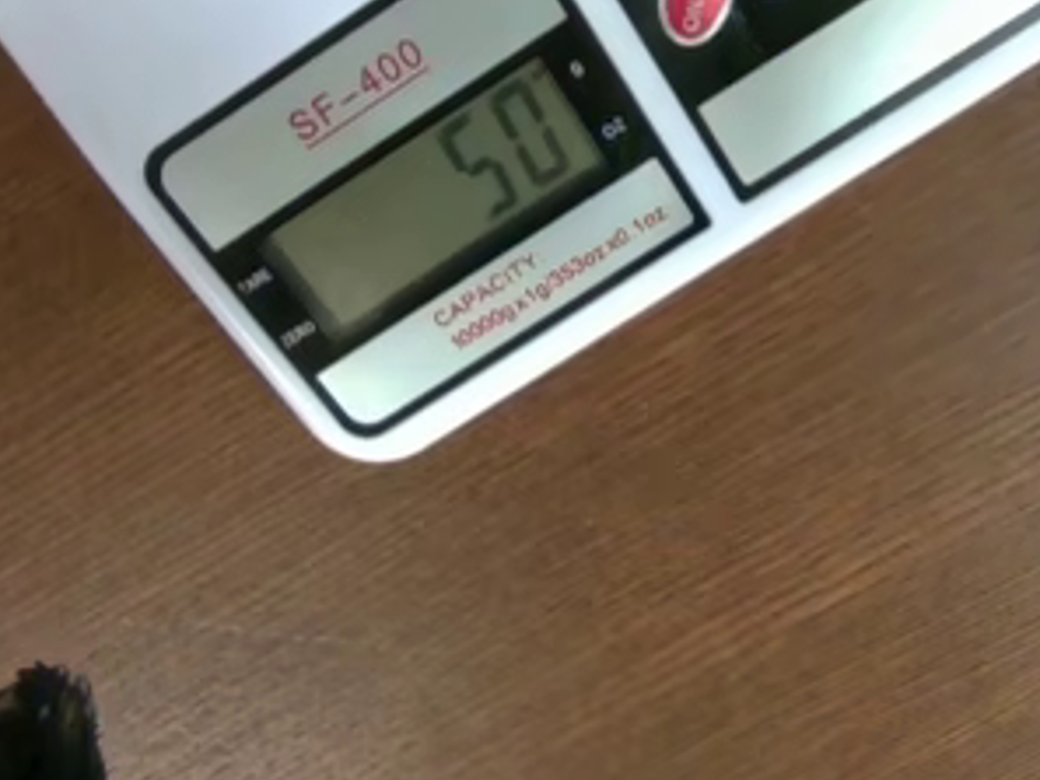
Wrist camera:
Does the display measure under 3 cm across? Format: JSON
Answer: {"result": true}
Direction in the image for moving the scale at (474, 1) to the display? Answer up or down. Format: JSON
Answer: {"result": "down"}
